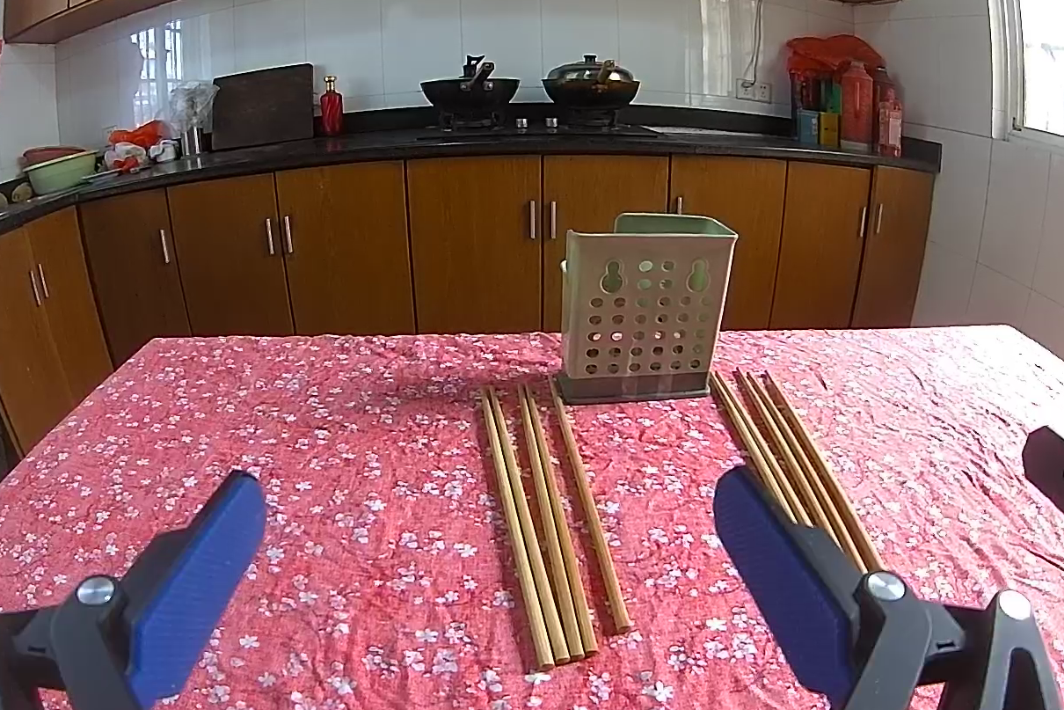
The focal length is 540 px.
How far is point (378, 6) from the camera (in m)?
1.726
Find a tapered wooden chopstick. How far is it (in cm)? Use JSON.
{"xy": [571, 448], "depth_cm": 37.3}
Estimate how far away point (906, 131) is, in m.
1.612
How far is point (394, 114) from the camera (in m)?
1.873
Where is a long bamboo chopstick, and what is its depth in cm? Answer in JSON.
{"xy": [497, 443], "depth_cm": 37.7}
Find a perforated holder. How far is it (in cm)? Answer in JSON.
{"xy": [644, 285], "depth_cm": 39.7}
